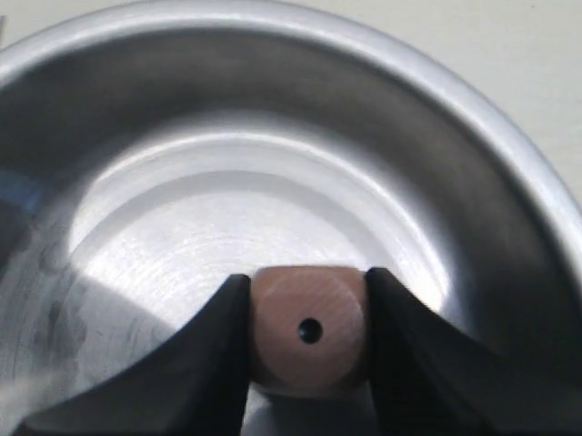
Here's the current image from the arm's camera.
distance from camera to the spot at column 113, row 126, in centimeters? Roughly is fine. 13 centimeters or so.
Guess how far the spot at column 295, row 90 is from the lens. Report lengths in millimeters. Its depth is about 124 millimeters.
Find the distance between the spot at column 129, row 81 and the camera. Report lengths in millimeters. I'd say 123 millimeters.
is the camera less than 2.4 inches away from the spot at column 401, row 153 No.
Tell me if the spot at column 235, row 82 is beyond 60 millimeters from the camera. Yes.
